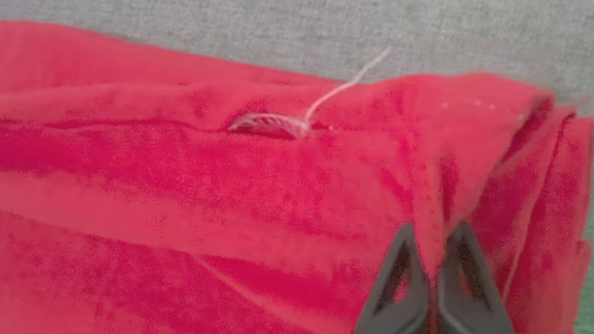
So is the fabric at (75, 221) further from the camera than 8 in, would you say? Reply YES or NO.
NO
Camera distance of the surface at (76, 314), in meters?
0.167 m
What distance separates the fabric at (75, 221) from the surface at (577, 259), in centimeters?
14.4 cm
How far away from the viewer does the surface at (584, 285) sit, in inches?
4.6 in
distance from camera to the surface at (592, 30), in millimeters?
130 mm
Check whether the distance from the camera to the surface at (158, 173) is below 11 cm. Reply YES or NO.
NO
